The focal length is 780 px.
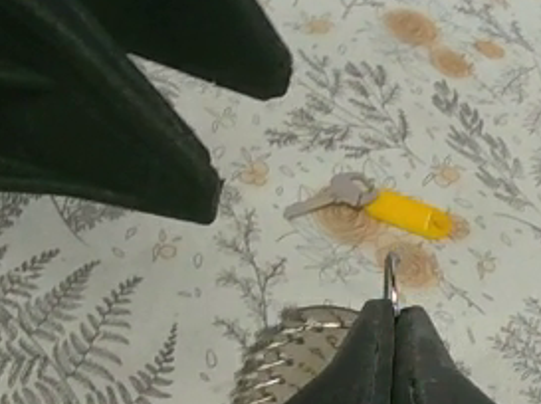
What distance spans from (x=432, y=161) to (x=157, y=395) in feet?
0.669

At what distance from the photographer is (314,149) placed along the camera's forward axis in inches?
16.58

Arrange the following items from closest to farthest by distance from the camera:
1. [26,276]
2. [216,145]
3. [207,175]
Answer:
1. [207,175]
2. [26,276]
3. [216,145]

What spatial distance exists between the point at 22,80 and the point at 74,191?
0.023 metres

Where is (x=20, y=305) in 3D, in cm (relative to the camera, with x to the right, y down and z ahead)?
(-10.0, 4.2, 33.3)

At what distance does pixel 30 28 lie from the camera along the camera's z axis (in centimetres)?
12.6

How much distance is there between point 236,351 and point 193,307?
0.092ft

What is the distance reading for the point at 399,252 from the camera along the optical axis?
38.0cm

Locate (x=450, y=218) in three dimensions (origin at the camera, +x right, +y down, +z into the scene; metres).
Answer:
(0.095, 0.009, 0.402)

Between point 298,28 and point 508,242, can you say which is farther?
point 298,28

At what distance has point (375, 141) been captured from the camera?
0.432m

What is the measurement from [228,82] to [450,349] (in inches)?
8.15

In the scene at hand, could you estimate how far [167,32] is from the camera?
0.183 meters

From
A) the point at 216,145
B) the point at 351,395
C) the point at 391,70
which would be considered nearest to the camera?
the point at 351,395

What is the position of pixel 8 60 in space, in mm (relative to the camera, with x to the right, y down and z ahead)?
(-41, -23, 133)

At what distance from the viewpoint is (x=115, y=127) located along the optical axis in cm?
13.6

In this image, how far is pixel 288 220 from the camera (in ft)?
1.261

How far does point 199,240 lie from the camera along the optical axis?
36.7 cm

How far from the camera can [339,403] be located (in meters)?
0.094

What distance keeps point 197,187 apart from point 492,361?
0.245m

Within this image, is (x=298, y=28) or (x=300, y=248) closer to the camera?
(x=300, y=248)

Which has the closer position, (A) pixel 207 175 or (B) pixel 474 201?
(A) pixel 207 175

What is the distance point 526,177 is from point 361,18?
157 mm
